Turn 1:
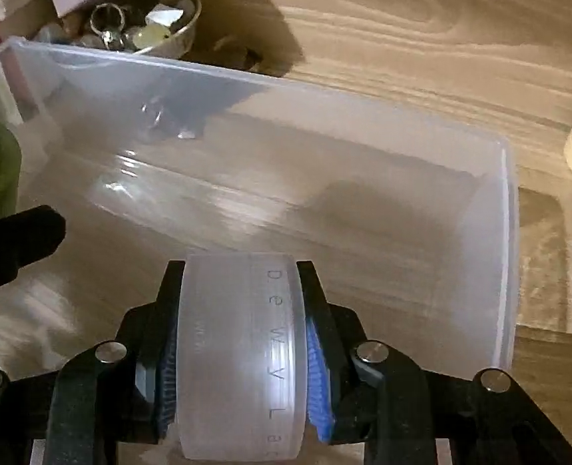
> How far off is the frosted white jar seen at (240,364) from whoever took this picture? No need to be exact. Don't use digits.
nine centimetres
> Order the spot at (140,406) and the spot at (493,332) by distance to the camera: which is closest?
the spot at (140,406)
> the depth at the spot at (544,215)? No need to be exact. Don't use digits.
twenty centimetres
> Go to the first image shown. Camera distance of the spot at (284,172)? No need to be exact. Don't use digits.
nineteen centimetres
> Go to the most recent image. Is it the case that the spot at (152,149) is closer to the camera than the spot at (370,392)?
nope
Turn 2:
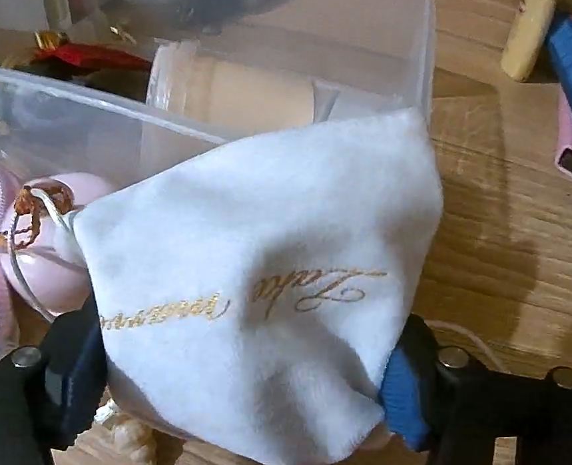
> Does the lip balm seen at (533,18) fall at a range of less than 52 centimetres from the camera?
yep
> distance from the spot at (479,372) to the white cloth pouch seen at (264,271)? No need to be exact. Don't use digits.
five centimetres
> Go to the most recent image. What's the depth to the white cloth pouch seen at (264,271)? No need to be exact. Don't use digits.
nine centimetres
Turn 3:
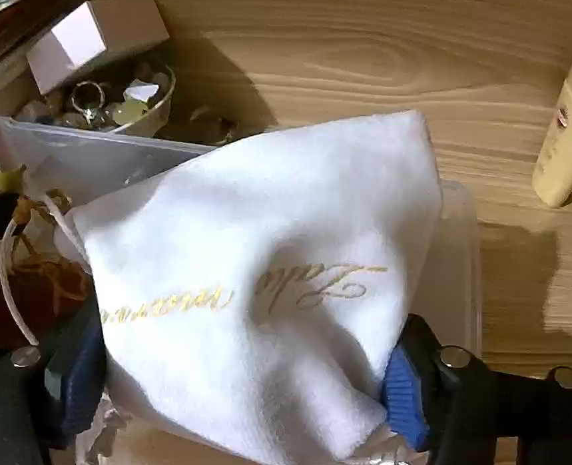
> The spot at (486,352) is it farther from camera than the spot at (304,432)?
yep
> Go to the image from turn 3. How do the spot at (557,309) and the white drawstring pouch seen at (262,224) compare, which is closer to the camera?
the white drawstring pouch seen at (262,224)
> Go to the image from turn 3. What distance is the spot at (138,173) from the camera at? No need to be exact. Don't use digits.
twenty centimetres
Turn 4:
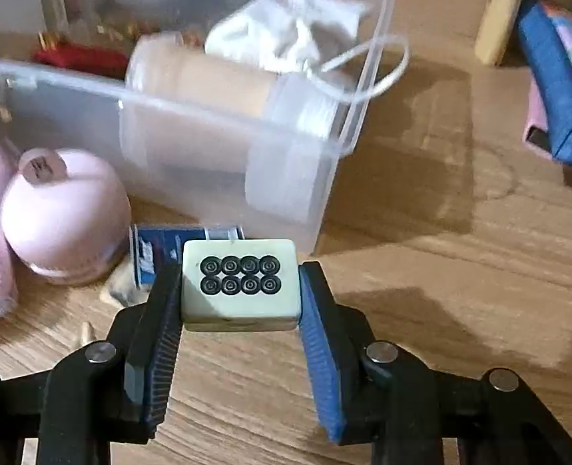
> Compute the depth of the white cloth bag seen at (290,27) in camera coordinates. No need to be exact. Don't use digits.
nineteen centimetres
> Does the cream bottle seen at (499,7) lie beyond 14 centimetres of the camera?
yep
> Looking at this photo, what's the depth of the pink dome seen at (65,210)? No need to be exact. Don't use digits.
fifteen centimetres
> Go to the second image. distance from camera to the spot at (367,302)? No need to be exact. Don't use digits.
nine centimetres
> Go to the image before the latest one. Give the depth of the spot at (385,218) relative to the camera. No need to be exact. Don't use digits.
nine centimetres
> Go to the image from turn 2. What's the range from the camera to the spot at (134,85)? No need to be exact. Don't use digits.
twenty-one centimetres
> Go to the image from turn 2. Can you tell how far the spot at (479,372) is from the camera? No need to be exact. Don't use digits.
eight centimetres
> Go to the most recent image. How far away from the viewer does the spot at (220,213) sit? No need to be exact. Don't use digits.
nineteen centimetres
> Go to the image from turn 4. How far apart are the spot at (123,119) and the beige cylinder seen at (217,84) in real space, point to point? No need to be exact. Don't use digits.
four centimetres
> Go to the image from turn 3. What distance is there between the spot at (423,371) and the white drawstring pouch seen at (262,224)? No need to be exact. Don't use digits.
five centimetres
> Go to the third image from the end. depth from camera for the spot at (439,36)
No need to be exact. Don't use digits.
thirty-two centimetres
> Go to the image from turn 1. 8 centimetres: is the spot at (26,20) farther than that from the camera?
yep
